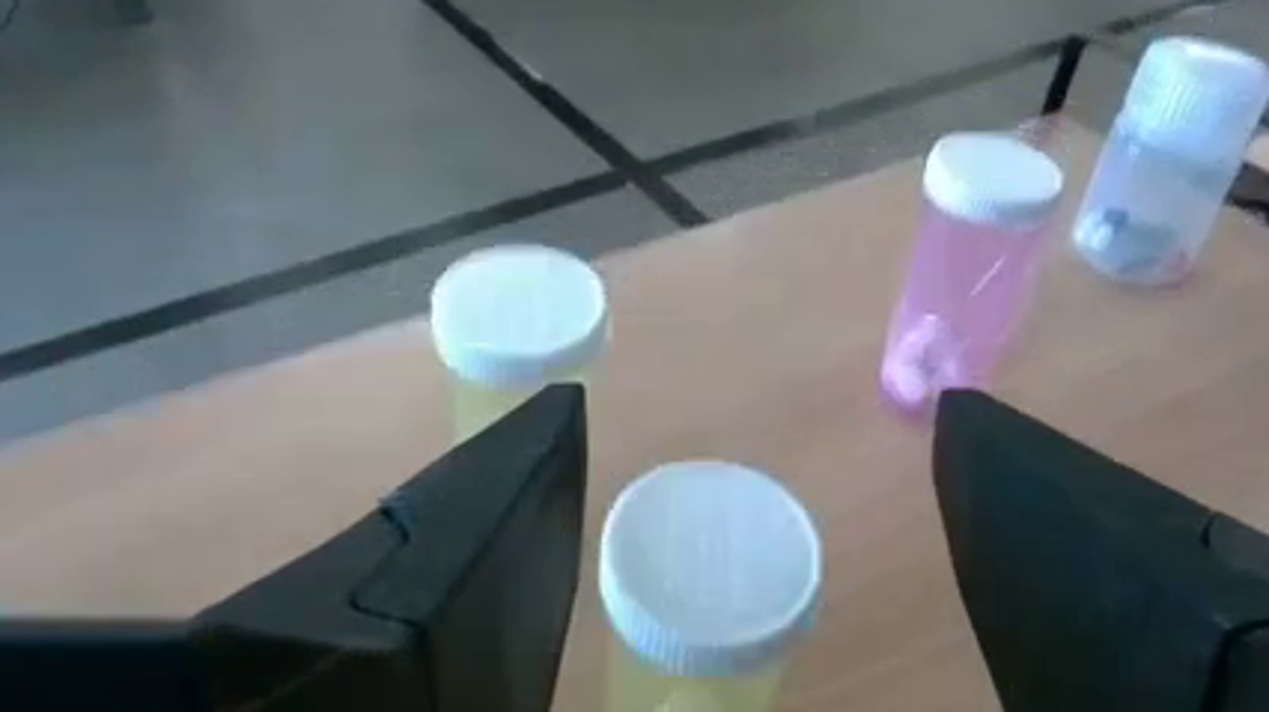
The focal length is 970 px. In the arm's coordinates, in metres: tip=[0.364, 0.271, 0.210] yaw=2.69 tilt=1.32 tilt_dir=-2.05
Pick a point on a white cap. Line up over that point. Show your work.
White cap: pixel (707, 552)
Where the gripper would land: (763, 524)
Error right in the picture ~ -0.007 m
Error up in the picture ~ -0.004 m
Picture right, in the arm's axes = (cos(yaw), sin(yaw)) = (cos(2.69), sin(2.69)) = (-0.900, 0.436)
Picture up, in the arm's axes = (-sin(yaw), cos(yaw)) = (-0.436, -0.900)
Move = error right * picture right + error up * picture up = -0.007 * (-0.900, 0.436) + (-0.004) * (-0.436, -0.900) = (0.008, 0.001) m
New position = tip + move = (0.364, 0.271) + (0.008, 0.001) = (0.372, 0.272) m
Distance to move = sqrt(0.008**2 + 0.001**2) = 0.008 m
Lined up to begin with (within 0.02 m)? 0.008 < 0.02, so yes
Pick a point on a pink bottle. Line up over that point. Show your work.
Pink bottle: pixel (993, 180)
Where the gripper would land: (763, 524)
Error right in the picture ~ 0.053 m
Error up in the picture ~ 0.092 m
Picture right, in the arm's axes = (cos(yaw), sin(yaw)) = (cos(2.69), sin(2.69)) = (-0.900, 0.436)
Picture up, in the arm's axes = (-sin(yaw), cos(yaw)) = (-0.436, -0.900)
Move = error right * picture right + error up * picture up = 0.053 * (-0.900, 0.436) + 0.092 * (-0.436, -0.900) = (-0.088, -0.060) m
New position = tip + move = (0.364, 0.271) + (-0.088, -0.060) = (0.276, 0.211) m
Distance to move = sqrt((-0.088)**2 + (-0.060)**2) = 0.107 m
Lined up to begin with (within 0.02 m)? 0.107 >= 0.02, so no
